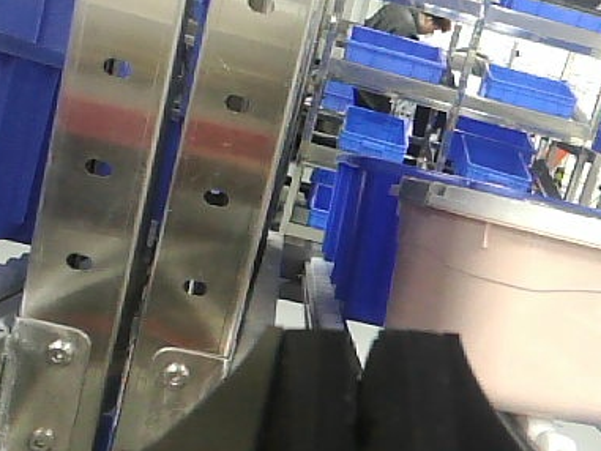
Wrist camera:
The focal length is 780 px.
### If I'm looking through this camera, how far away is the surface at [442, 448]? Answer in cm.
Close to 8.4cm.

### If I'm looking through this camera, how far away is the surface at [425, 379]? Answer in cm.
Close to 9.8cm.

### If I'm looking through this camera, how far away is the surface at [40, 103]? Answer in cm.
Close to 62.4cm.

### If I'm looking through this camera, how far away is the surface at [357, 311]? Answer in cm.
Close to 80.3cm.

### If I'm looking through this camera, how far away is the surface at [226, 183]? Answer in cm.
Close to 37.6cm.

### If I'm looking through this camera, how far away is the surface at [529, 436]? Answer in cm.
Close to 55.6cm.

